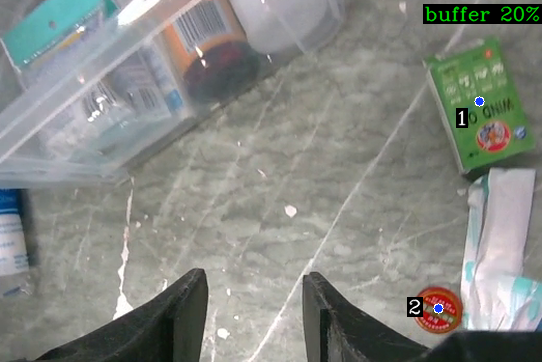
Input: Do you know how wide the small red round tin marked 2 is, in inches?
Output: 1.0 inches
